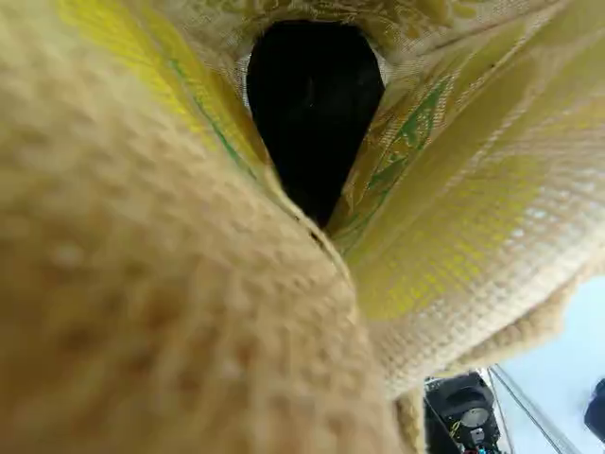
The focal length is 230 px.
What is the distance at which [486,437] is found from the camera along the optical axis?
0.48 metres

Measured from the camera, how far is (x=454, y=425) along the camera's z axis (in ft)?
1.48
